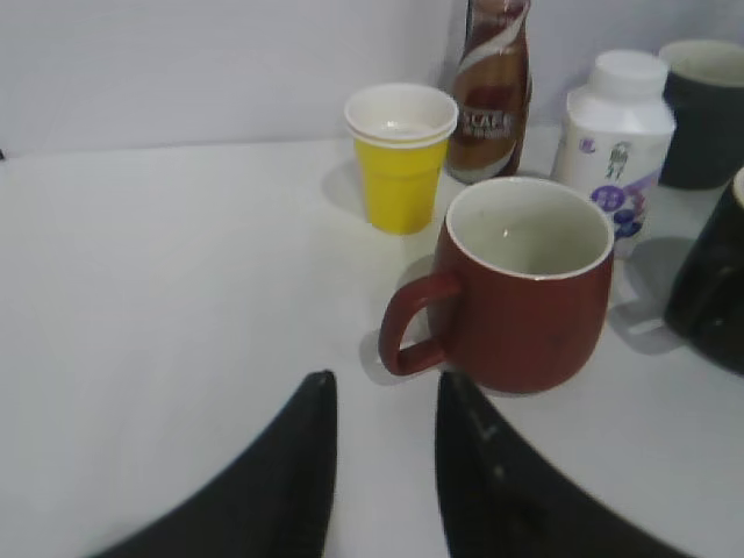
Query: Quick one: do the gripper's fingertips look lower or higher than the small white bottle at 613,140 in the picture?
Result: lower
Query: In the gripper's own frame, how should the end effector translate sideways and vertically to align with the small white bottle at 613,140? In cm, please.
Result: 12.9 cm to the right and 2.3 cm up
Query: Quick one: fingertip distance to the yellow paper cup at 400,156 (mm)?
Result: 245 mm
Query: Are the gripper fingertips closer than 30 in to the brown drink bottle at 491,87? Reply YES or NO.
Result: YES
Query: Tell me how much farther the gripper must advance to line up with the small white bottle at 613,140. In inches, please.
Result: 8.8 in
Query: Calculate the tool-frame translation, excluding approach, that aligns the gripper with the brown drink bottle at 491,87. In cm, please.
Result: 7.6 cm to the right and 4.5 cm up
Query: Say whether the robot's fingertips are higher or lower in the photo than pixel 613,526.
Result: higher
